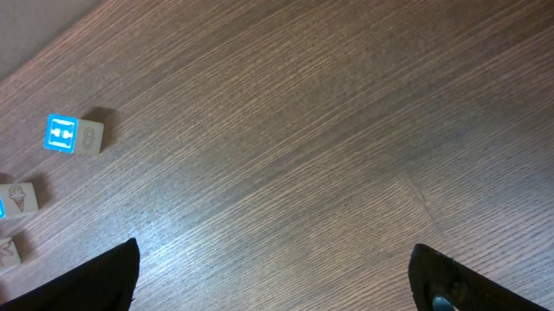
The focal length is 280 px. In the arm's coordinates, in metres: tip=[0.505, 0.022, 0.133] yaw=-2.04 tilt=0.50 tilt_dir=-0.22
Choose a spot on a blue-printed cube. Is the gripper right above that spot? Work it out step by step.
Blue-printed cube: at (74, 136)
Going straight down, the gripper lands at: (298, 205)
Gap right in the image ≈ -0.190 m
Gap up in the image ≈ 0.056 m
Image right, in the arm's axes = (cos(yaw), sin(yaw)) = (cos(-2.04), sin(-2.04)) = (-0.452, -0.892)
Image up, in the arm's axes = (-sin(yaw), cos(yaw)) = (0.892, -0.452)
Move = gap right · image right + gap up · image up = -0.190 · (-0.452, -0.892) + 0.056 · (0.892, -0.452) = (0.136, 0.144) m
New position = tip + move = (0.505, 0.022) + (0.136, 0.144) = (0.641, 0.166) m
Distance to move = √(0.136² + 0.144²) = 0.198 m
Lined up (within 0.02 m)? 0.198 ≥ 0.02, so no
